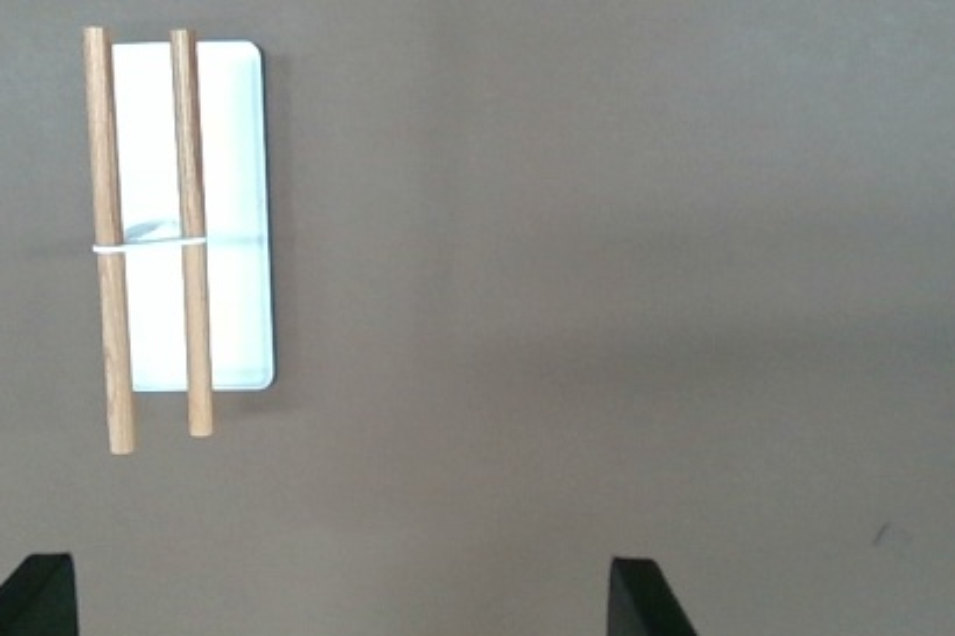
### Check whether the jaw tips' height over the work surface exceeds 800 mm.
Nope.

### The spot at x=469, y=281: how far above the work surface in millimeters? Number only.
0

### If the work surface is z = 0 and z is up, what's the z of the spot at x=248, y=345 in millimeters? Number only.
16

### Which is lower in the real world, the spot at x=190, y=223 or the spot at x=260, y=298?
spot at x=260, y=298

